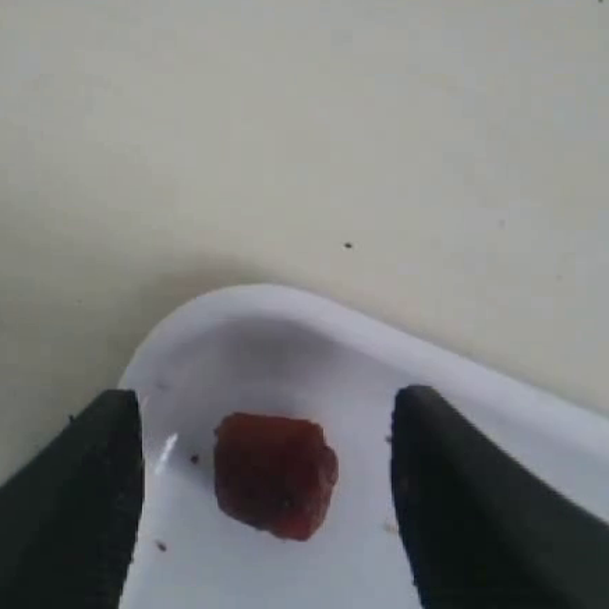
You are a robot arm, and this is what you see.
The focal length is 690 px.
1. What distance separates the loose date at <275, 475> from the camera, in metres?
0.128 m
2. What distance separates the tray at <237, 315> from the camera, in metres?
0.148 m
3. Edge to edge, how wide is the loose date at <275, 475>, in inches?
0.9 in
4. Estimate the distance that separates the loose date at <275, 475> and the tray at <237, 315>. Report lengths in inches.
1.4 in
